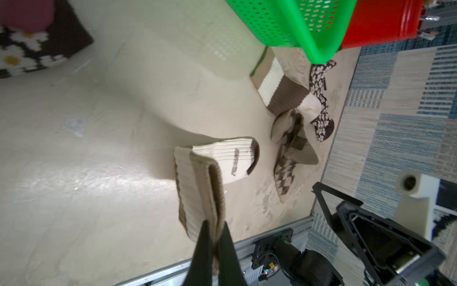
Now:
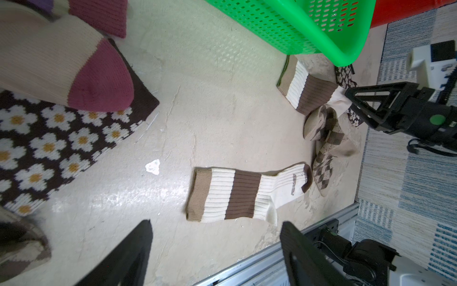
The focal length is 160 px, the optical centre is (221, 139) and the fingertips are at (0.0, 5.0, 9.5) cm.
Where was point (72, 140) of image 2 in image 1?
out of view
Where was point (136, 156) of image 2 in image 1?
[50, 105]
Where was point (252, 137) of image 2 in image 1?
[215, 123]
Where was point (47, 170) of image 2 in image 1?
out of view
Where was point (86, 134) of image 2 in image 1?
out of view
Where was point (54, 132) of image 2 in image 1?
out of view
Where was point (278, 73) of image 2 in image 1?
[253, 63]
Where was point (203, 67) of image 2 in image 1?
[165, 23]
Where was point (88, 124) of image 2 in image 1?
out of view
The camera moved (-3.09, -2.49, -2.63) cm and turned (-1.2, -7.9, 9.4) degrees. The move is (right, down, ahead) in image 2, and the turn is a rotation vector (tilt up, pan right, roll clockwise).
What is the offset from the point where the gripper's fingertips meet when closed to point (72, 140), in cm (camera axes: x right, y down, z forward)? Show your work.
Match in image 1: out of view, so can't triangulate
Depth ≈ 13.6 cm
Right of the camera = (x - centre x) * depth / focal length = (72 - 221) * 13.6 / 160 = -12.7 cm
Down from the camera = (y - centre y) * depth / focal length = (140 - 139) * 13.6 / 160 = 0.1 cm
Offset = (right, down, depth) - fingertips = (-12.7, 0.1, 13.6) - (0.0, 5.0, 9.5) = (-12.7, -4.9, 4.1) cm
If I closed now, would that point be between the fingertips? no
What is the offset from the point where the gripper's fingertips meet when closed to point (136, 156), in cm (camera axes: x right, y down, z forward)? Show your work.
Match in image 1: (50, 105)
Lens distortion: small
With the camera's turn undone = (50, 105) rotated by (1.2, 7.9, -9.4) degrees = (88, 129)
Parallax in x = 88 - 136 = -48 px
Pixels from centre = 88 - 221 = -133 px
Depth = (focal length * move right - pixels from centre * move ahead) / parallax = (160 * (-3.09) - (-133) * (-2.63)) / (-48) = (-494.4 - 349.79) / (-48) = -844.19 / (-48) = 17.6 cm
Right of the camera = (x - centre x) * depth / focal length = (136 - 221) * 17.6 / 160 = -9.4 cm
Down from the camera = (y - centre y) * depth / focal length = (156 - 139) * 17.6 / 160 = 1.9 cm
Offset = (right, down, depth) - fingertips = (-9.4, 1.9, 17.6) - (0.0, 5.0, 9.5) = (-9.4, -3.1, 8.1) cm
If I closed now, would that point be between the fingertips? no
